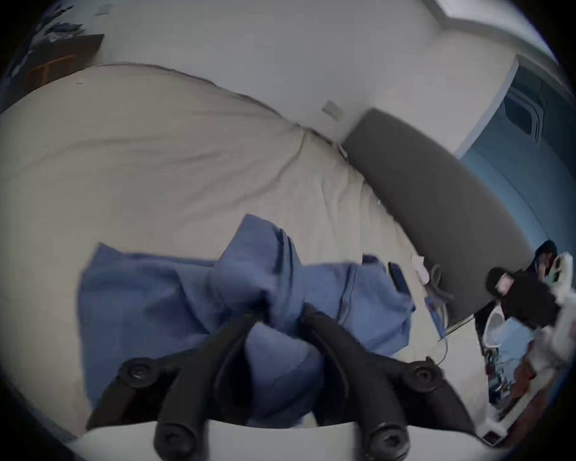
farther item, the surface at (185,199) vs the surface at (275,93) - the surface at (275,93)
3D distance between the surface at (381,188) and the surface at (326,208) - 0.74 metres
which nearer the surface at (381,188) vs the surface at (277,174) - the surface at (277,174)
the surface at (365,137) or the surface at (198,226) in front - the surface at (198,226)
